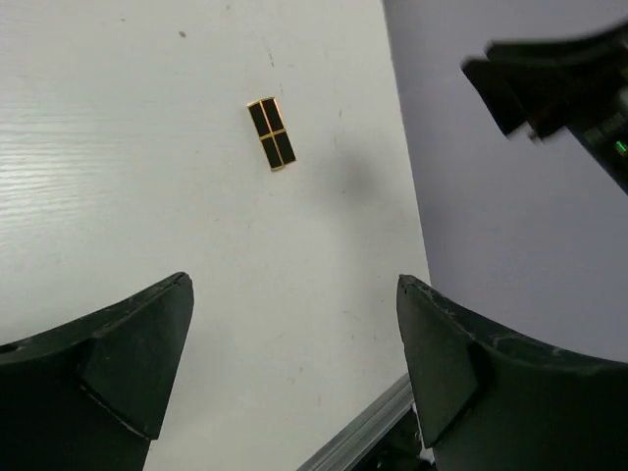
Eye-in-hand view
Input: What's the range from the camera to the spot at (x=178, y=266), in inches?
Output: 13.9 in
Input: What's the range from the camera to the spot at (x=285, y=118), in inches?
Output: 18.2 in
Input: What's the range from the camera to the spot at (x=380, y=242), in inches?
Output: 23.0 in
